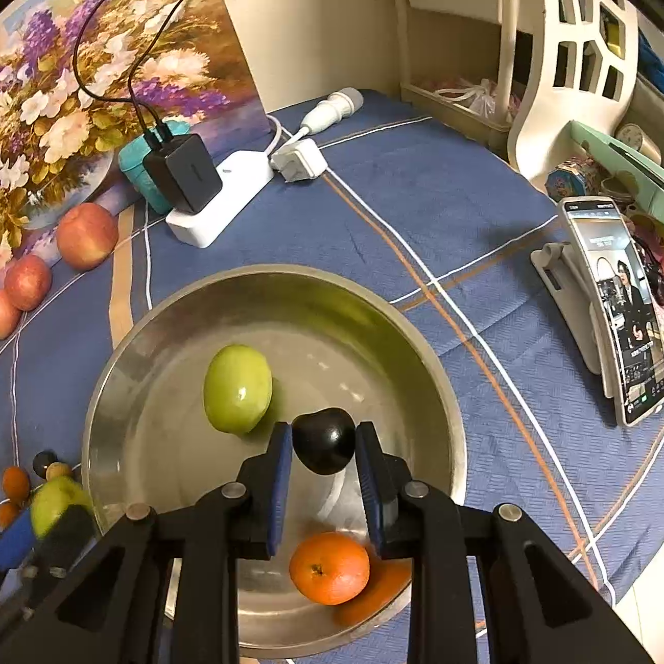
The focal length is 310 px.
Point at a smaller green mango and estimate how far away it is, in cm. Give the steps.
Location: (237, 396)
Edge pixels: (228, 433), (247, 346)
Apparent size = sqrt((247 - 228)**2 + (433 - 346)**2) = 89 px
Physical size ~ 5.0 cm
Depth = focal length * physical size / apparent size = 310 * 5.0 / 89 = 17.4 cm
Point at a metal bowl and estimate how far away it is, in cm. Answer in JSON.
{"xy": [429, 353], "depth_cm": 15.5}
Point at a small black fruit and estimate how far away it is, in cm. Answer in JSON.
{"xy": [324, 447], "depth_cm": 11.9}
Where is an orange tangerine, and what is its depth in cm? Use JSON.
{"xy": [329, 567], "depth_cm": 11.9}
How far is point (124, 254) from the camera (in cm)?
28.0
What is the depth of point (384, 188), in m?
0.258
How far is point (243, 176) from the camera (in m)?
0.260
